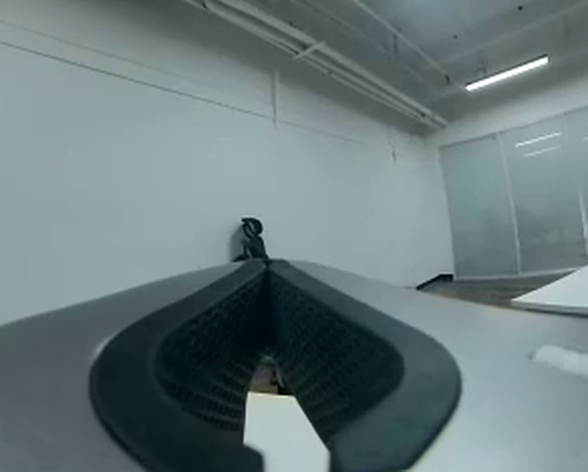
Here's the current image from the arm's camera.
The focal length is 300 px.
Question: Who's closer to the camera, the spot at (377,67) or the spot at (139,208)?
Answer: spot at (139,208)

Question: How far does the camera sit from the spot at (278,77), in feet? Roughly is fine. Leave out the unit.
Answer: 9

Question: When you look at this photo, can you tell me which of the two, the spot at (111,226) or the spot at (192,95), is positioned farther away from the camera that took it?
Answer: spot at (192,95)

